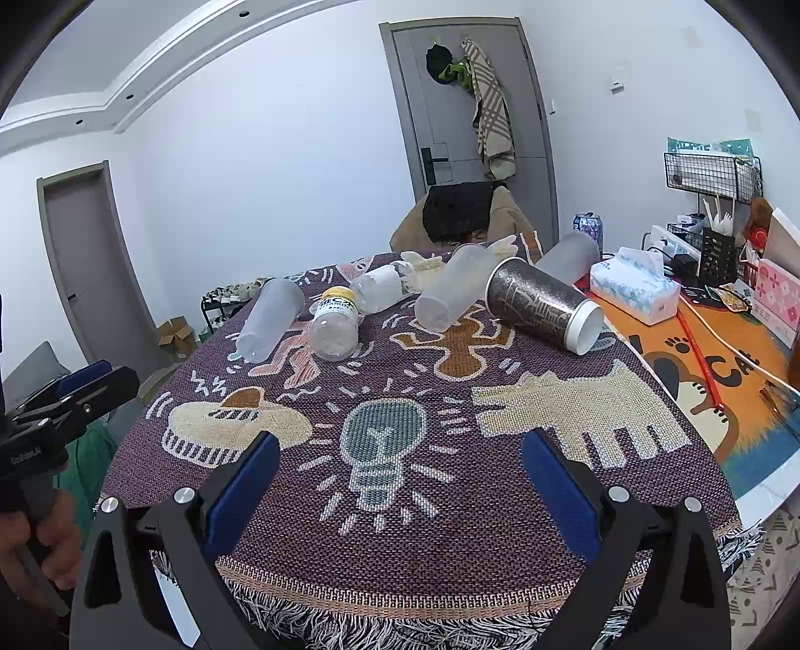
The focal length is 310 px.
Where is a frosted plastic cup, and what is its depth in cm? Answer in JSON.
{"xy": [459, 283], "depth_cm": 42.6}
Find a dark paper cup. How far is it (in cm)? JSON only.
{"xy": [523, 296], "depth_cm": 33.7}
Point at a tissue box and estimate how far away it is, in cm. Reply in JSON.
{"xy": [631, 280], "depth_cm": 35.4}
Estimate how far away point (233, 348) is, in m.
0.49
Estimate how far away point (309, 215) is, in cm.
183.7
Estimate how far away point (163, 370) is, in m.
2.32
